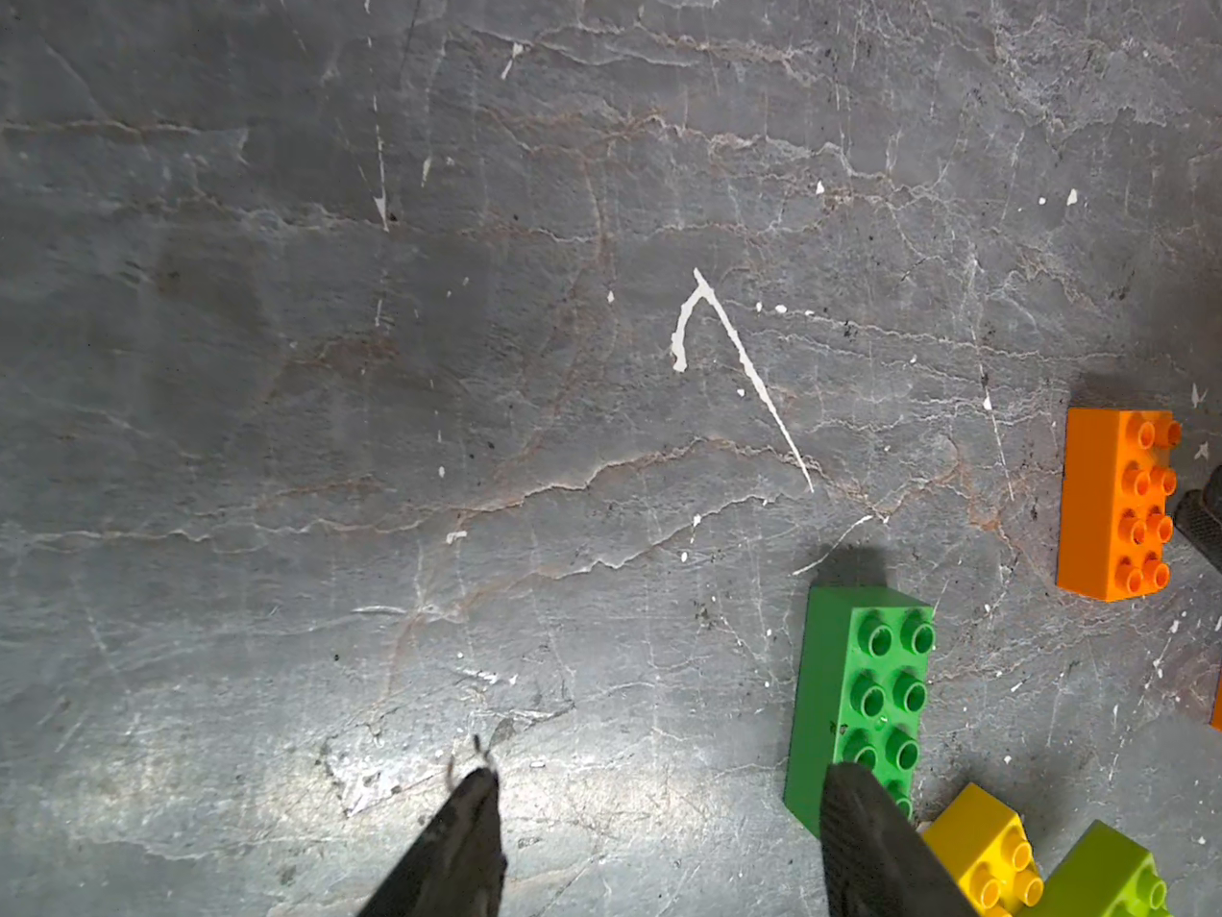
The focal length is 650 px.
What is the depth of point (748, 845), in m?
0.193
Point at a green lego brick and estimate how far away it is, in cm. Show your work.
Position in the image: (870, 638)
Edges: (797, 703), (918, 719)
Span in the image = sqrt((918 - 797)^2 + (719 - 703)^2) = 122 px
Physical span ≈ 3.5 cm
Distance = focal length * physical span / span in the image = 650 * 3.5 / 122 = 18.6 cm
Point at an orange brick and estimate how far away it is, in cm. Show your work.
Position in the image: (1120, 479)
Edges: (1111, 601), (1125, 411)
Span in the image = sqrt((1125 - 1111)^2 + (601 - 411)^2) = 191 px
Physical span ≈ 6.3 cm
Distance = focal length * physical span / span in the image = 650 * 6.3 / 191 = 21.4 cm
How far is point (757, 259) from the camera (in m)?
0.176
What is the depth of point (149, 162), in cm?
11.9
